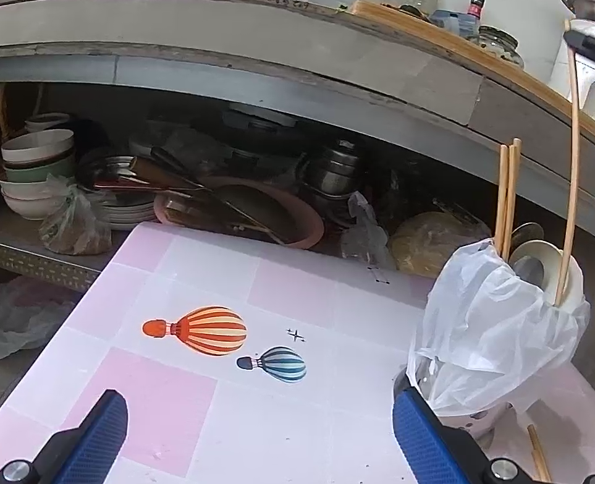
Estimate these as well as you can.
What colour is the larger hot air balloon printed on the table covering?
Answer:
The larger balloon is orange with cream stripes.
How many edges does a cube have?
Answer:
Twelve edges
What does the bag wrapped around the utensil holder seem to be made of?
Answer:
Thin plastic
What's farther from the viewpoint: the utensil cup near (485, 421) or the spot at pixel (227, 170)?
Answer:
spot at pixel (227, 170)
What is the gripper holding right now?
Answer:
The gripper isn't holding anything; its jaws are open and empty.
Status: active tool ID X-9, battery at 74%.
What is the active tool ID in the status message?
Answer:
The active tool ID is X-9.
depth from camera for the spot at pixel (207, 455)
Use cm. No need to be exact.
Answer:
23
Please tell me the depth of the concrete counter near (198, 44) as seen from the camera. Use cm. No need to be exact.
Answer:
31
